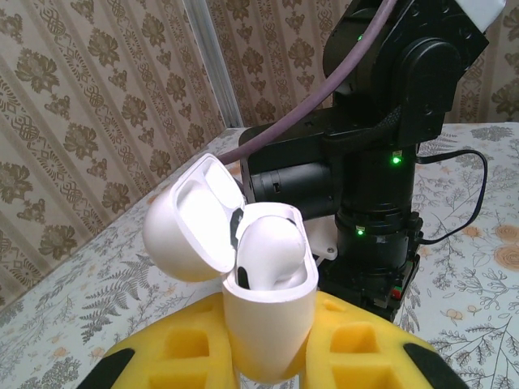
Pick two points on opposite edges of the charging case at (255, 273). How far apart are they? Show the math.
Physical size ~ 4.5 cm
Edge pixels: (180, 177), (306, 338)
Size in the image = sqrt((306 - 180)**2 + (338 - 177)**2) = 204 px
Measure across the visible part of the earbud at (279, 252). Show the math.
Physical size ~ 1.5 cm
Edge pixels: (237, 252), (305, 252)
Size in the image = 305 - 237 = 68 px
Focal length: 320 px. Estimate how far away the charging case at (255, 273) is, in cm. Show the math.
Distance = focal length * physical size / size in the image = 320 * 4.5 / 204 = 7.1 cm
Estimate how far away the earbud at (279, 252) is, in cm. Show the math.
Distance = focal length * physical size / size in the image = 320 * 1.5 / 68 = 7.1 cm
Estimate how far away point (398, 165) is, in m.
0.211
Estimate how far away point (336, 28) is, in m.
0.218
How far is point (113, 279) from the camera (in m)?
0.492
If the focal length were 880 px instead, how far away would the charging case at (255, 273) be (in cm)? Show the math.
Distance = focal length * physical size / size in the image = 880 * 4.5 / 204 = 19.4 cm
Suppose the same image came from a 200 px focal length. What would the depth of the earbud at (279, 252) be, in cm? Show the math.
Distance = focal length * physical size / size in the image = 200 * 1.5 / 68 = 4.4 cm
